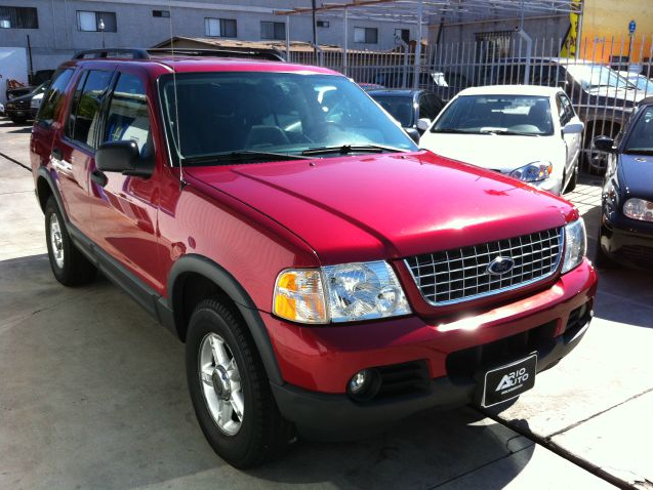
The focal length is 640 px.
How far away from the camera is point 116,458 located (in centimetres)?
301

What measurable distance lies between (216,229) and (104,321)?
228cm

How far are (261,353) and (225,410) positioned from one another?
0.59m

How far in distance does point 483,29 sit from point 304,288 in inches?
887

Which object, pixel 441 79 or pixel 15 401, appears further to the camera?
pixel 441 79

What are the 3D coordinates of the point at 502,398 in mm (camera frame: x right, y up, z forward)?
(733, -637, 2646)

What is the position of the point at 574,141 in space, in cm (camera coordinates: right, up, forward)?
(344, 143, 883)

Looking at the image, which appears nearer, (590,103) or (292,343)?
(292,343)

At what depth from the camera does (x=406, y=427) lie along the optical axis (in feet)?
10.6

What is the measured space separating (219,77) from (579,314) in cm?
235

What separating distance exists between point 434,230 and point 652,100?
5.45m

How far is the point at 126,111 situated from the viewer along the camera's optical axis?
3.83 m

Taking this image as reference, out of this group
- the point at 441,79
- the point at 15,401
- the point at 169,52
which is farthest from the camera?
the point at 441,79

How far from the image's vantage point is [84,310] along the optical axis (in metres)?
4.87

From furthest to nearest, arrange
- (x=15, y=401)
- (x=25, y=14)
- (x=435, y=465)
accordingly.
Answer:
(x=25, y=14), (x=15, y=401), (x=435, y=465)

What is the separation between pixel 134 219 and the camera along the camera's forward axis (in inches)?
140

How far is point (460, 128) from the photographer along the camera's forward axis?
27.0ft

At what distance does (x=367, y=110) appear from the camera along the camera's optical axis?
13.7 feet

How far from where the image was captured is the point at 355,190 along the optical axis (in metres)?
2.94

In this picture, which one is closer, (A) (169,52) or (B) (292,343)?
(B) (292,343)

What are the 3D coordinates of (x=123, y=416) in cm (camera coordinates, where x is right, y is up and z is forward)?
(-108, -91, 337)

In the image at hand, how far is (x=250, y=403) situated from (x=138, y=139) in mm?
1760

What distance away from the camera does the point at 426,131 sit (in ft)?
27.3
